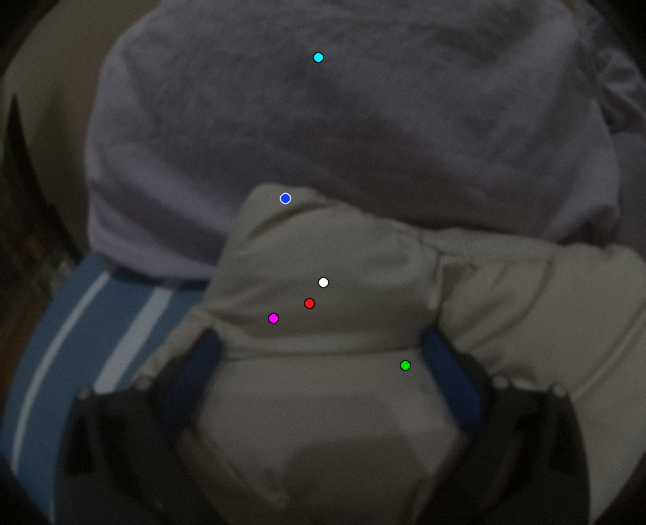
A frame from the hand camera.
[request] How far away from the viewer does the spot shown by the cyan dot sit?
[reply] 9.8 centimetres.
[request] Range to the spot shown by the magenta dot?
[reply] 10.5 centimetres.
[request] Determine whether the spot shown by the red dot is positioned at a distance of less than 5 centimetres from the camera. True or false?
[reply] False.
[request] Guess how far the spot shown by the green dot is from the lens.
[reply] 10.5 centimetres.
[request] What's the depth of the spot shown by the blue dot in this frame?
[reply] 10.3 centimetres.
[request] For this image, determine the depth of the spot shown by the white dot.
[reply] 9.8 centimetres.
